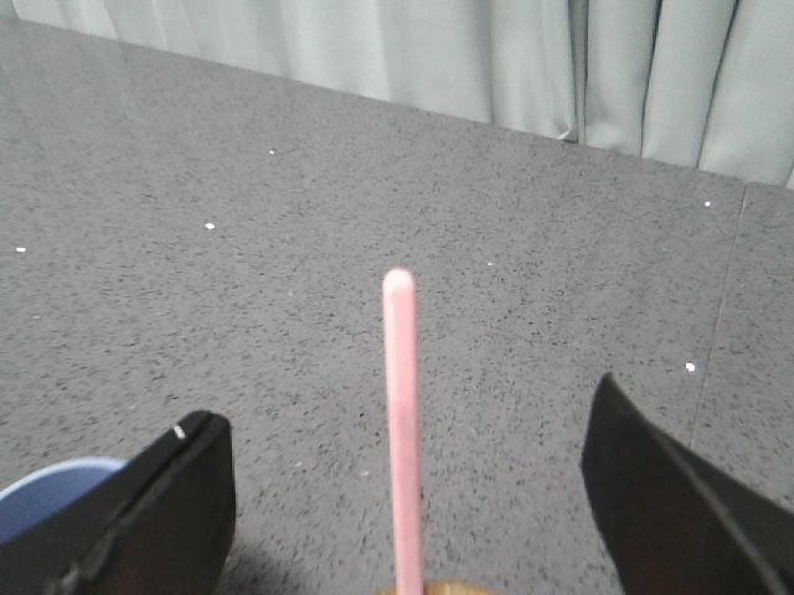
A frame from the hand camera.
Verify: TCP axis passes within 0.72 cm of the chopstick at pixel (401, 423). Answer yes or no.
No
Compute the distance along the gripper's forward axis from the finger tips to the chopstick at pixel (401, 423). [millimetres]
36
